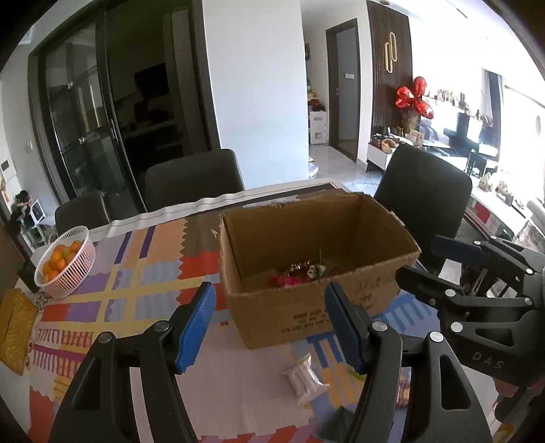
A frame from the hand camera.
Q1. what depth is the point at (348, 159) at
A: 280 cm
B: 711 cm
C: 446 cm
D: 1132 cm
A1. A

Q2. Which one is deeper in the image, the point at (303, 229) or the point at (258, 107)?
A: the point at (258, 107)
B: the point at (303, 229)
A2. A

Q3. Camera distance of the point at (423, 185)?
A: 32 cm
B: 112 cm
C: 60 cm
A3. C

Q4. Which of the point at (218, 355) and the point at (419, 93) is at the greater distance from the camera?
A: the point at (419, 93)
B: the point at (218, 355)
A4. A

